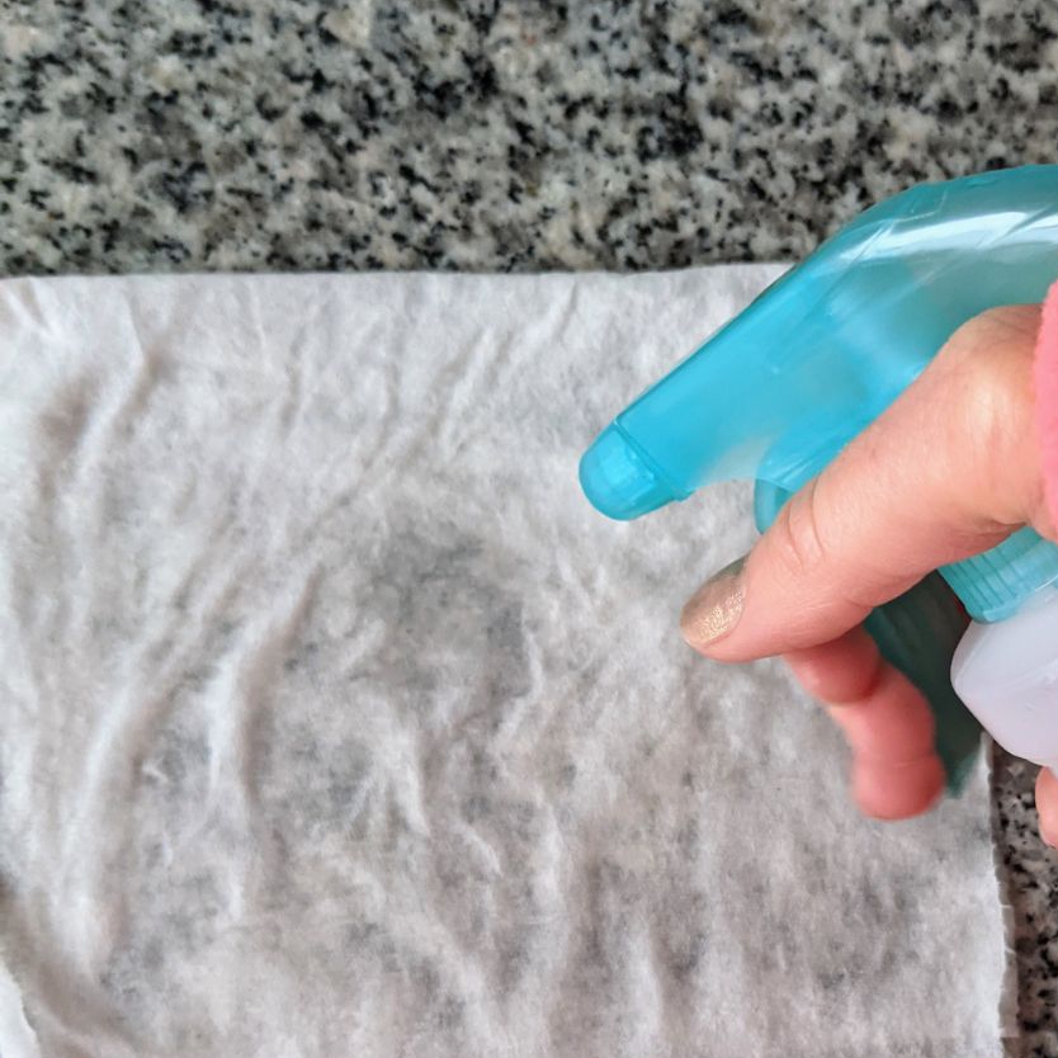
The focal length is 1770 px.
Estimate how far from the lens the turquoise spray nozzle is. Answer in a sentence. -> The camera is 30.1 cm from the turquoise spray nozzle.
